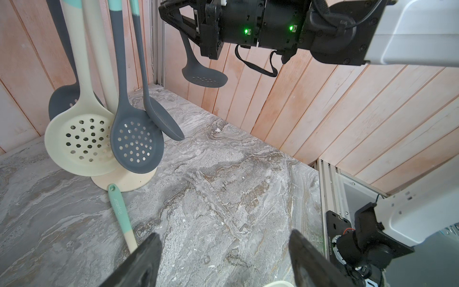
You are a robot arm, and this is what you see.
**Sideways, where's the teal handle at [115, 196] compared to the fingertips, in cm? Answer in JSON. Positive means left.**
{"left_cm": 21.9}

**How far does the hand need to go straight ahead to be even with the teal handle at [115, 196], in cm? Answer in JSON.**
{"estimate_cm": 18.2}

